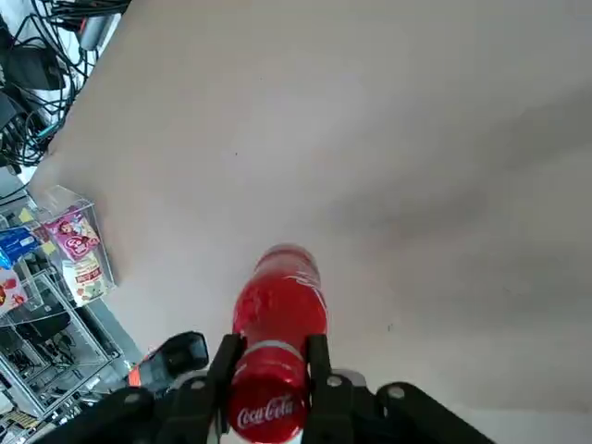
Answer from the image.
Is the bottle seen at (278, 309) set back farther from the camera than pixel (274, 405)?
yes
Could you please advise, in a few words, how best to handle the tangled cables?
Gently, without pulling on them.
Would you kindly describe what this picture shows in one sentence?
A black gripper holds a red Coca-Cola bottle above a plain pale surface, with snack packets in a clear rack and a tangle of black cables off to the left.
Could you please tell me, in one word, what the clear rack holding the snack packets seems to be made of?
Plastic
